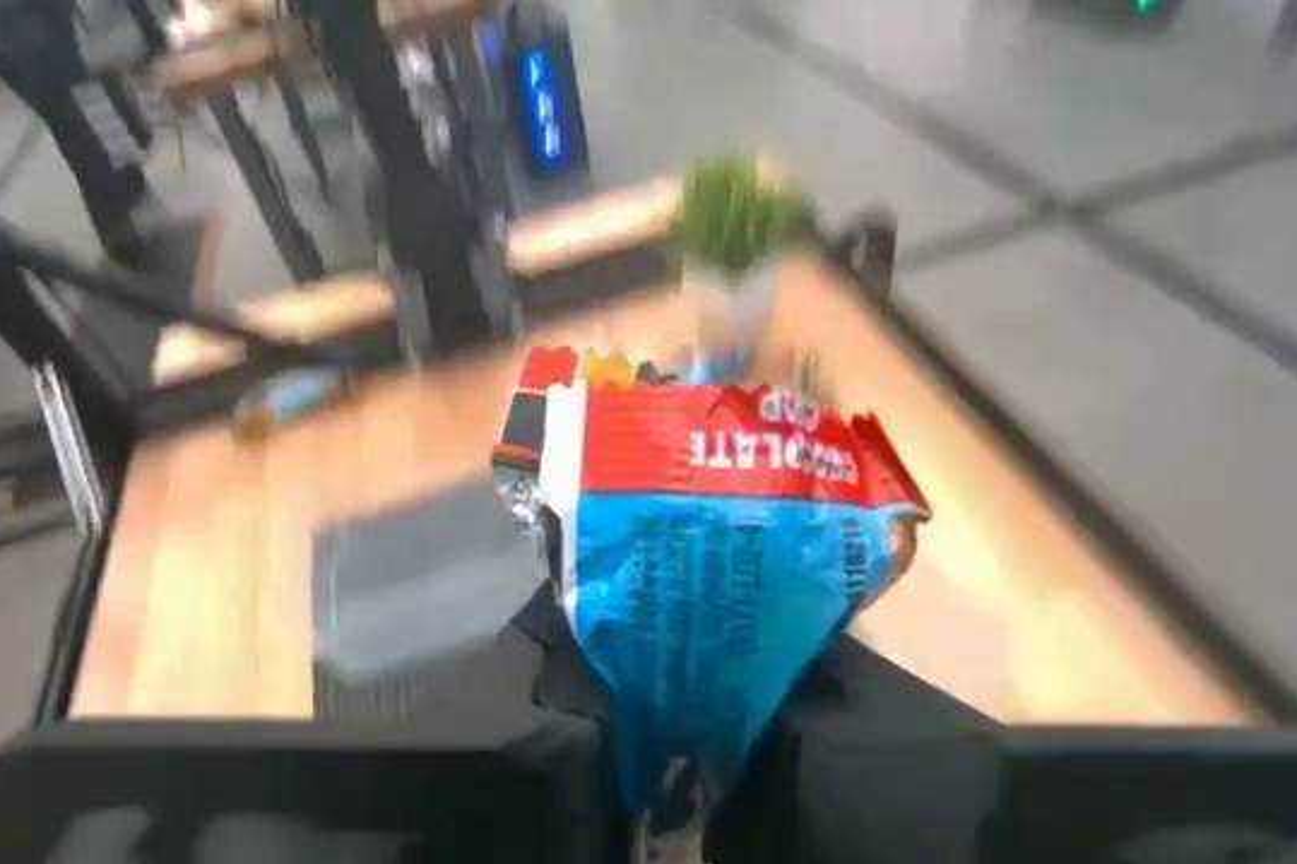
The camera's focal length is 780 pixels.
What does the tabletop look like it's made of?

It looks like light-coloured wood.

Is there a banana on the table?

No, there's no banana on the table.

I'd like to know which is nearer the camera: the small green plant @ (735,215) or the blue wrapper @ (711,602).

The blue wrapper

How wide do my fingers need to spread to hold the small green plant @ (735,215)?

About 0.091 meters

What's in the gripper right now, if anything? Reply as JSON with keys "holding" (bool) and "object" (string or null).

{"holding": true, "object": "red and blue snack wrapper"}

